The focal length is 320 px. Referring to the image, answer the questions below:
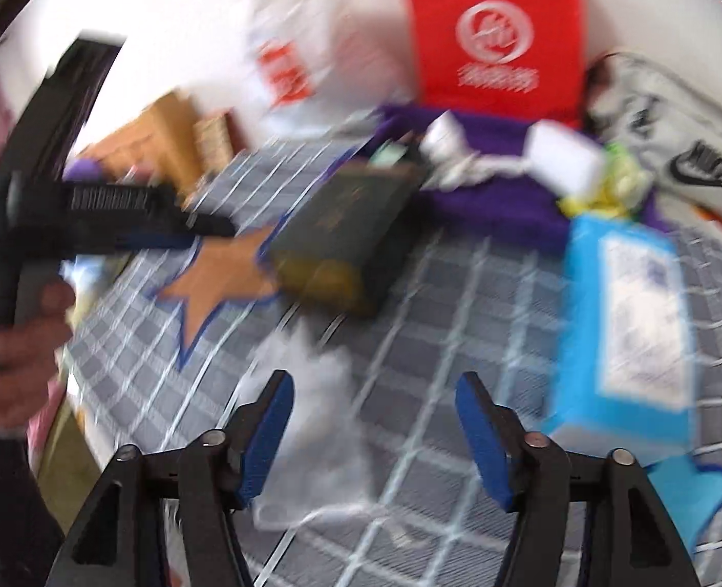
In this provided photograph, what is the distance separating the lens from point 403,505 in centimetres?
15.1

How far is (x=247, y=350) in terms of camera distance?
239 mm

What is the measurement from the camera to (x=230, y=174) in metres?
0.438

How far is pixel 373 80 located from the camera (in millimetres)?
362

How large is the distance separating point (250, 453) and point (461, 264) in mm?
220

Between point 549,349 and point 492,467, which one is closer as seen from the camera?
point 492,467

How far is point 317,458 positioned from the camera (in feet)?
0.586

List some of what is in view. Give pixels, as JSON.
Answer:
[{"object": "clear bag", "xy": [312, 424]}]

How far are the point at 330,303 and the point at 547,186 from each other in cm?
25.7

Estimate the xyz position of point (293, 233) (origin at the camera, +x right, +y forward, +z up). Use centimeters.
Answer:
(-4.8, 22.0, 4.3)

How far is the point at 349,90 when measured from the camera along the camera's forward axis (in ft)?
1.194

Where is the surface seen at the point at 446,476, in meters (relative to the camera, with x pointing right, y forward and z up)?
(0.048, 0.156, -0.106)

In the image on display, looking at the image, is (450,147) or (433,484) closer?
(433,484)

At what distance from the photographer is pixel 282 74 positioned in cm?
35.1

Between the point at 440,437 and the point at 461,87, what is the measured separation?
0.416 metres

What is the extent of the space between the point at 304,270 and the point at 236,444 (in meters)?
0.146

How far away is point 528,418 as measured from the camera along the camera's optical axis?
16.5 cm
